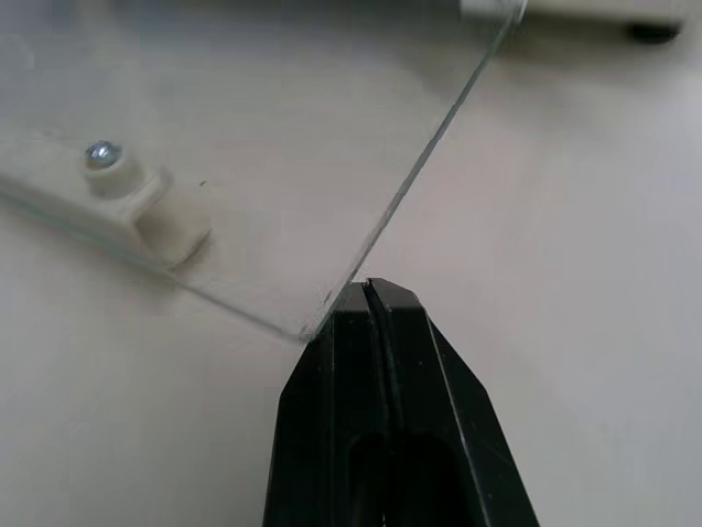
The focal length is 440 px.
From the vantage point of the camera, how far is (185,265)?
0.374 ft

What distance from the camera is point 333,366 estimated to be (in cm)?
6.7

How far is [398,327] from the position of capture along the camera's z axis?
2.76 inches

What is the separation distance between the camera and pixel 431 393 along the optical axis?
0.062m

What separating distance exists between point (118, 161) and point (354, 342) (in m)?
0.074

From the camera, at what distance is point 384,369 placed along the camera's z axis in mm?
66

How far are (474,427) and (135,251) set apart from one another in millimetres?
93

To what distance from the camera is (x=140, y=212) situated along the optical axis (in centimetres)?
10.6

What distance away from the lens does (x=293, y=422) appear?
2.40 inches

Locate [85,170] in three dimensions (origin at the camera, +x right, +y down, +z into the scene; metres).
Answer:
(-0.065, -0.023, 0.104)

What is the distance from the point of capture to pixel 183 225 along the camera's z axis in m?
0.115

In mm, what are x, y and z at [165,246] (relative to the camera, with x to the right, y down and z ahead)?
(-48, -4, 112)

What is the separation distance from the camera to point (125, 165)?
0.338 ft

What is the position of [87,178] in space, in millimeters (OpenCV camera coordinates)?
(-64, -21, 105)
